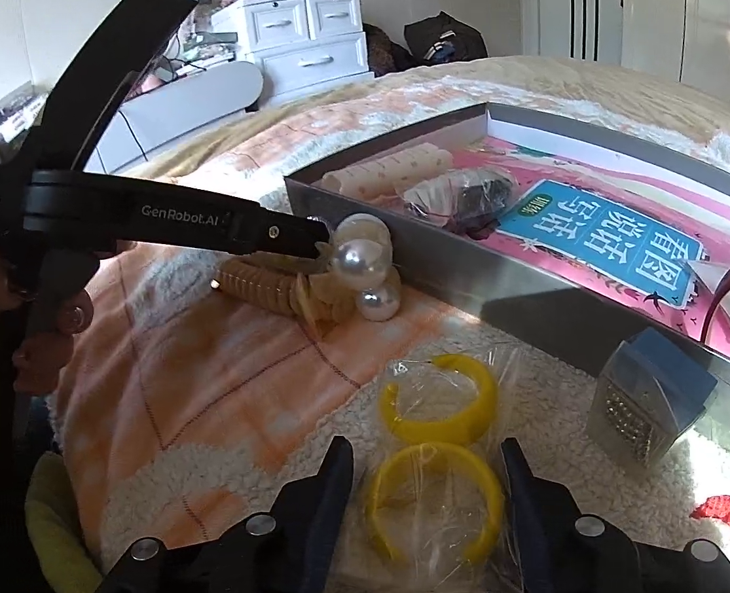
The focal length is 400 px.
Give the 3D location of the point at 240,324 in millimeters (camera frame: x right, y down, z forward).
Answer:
(-61, 13, 190)

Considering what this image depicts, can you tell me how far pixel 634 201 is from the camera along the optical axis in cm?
23.4

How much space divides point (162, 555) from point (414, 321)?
137 mm

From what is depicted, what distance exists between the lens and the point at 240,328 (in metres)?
0.187

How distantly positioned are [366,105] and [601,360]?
19.49 inches

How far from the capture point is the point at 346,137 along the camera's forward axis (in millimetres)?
409

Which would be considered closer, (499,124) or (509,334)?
(509,334)

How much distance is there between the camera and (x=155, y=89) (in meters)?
0.989

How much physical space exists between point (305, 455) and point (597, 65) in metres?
1.530

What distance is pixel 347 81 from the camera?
5.003 feet

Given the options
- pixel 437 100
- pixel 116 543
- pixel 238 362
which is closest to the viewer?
pixel 116 543

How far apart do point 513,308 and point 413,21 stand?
2495 millimetres

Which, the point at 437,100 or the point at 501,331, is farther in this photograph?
the point at 437,100

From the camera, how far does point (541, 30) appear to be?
8.485 feet

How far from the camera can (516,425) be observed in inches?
4.94

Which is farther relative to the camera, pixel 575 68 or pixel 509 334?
pixel 575 68

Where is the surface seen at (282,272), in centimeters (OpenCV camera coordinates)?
(-4.0, -1.2, 19.2)

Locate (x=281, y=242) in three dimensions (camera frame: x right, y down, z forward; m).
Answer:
(-0.037, -0.024, 0.172)

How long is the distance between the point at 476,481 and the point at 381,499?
2.6 cm

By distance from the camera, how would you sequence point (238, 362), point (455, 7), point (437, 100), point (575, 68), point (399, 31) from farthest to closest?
point (455, 7) → point (399, 31) → point (575, 68) → point (437, 100) → point (238, 362)

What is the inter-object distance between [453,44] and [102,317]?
2295 mm

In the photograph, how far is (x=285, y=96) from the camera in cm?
137.3

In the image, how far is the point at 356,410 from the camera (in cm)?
14.3
